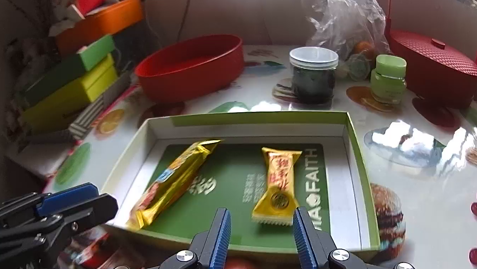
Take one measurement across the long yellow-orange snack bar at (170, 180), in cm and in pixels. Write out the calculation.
True size ≈ 2.9 cm
Edge pixels: (162, 172), (184, 193)
Size in the image = √((184 − 162)² + (193 − 172)²) = 30 px
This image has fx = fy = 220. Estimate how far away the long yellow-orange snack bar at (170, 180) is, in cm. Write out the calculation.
Distance = focal length × true size / size in the image = 220 × 2.9 / 30 = 21.3 cm
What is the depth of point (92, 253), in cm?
14.9
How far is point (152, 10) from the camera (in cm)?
47.4
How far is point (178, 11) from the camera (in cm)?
48.5
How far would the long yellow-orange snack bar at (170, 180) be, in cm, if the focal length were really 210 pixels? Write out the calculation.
Distance = focal length × true size / size in the image = 210 × 2.9 / 30 = 20.3 cm
